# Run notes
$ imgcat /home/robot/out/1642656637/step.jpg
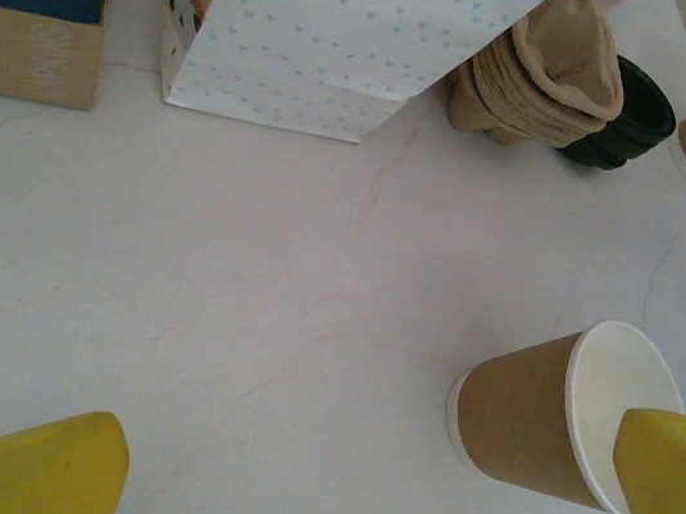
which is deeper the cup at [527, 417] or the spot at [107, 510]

cup at [527, 417]

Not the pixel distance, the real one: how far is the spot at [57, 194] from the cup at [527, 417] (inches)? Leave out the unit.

8.9

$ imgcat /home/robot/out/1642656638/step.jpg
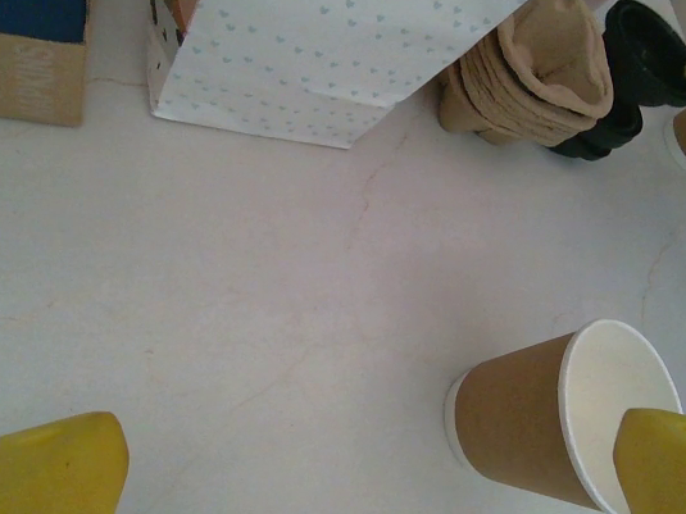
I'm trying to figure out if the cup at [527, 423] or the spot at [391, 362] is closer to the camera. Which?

cup at [527, 423]

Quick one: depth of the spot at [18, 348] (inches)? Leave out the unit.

7.7

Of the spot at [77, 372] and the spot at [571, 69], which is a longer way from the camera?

spot at [571, 69]

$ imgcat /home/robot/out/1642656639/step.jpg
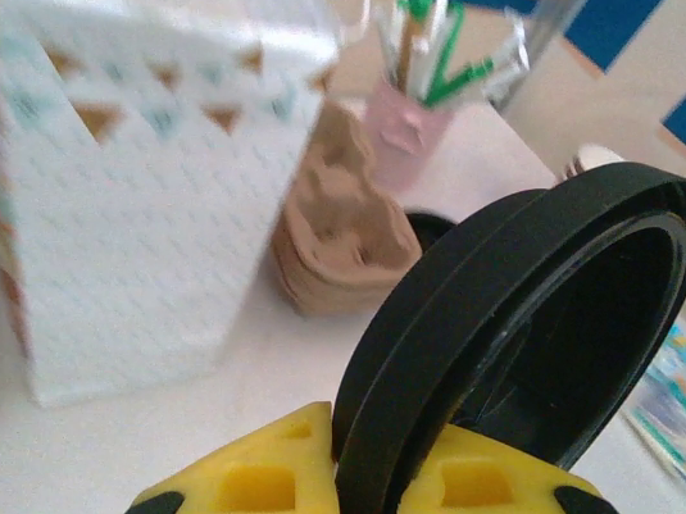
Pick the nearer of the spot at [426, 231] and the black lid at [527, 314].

black lid at [527, 314]

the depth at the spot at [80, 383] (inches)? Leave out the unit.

12.4

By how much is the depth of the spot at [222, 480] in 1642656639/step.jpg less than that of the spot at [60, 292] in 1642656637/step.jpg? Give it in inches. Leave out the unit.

5.4

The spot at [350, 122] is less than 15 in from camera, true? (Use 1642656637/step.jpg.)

yes

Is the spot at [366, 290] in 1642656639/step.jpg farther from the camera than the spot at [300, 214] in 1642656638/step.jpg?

yes

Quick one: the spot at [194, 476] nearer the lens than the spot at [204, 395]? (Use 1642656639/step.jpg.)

yes

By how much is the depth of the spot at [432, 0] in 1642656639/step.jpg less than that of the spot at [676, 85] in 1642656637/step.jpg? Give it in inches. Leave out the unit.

5.6

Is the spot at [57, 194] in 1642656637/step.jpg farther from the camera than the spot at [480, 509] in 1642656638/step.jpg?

no

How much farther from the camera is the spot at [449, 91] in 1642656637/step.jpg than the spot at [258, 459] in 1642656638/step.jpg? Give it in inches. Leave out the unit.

5.1

